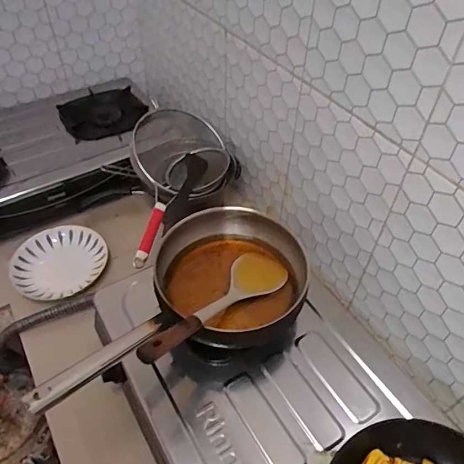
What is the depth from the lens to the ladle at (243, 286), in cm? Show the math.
Edges: (136, 352), (284, 266)
Actual span parallel to the image plane ≈ 25.8 cm
Span in the image = sqrt((284 - 136)^2 + (352 - 266)^2) = 171 px
Focal length ≈ 410 px
Distance from the camera = focal length * actual span / span in the image = 410 * 25.8 / 171 = 61.9 cm
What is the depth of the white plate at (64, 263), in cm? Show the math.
Edges: (8, 264), (107, 264)
Actual span parallel to the image plane ≈ 22.5 cm
Span in the image = 107 - 8 = 99 px
Distance from the camera = focal length * actual span / span in the image = 410 * 22.5 / 99 = 93.2 cm
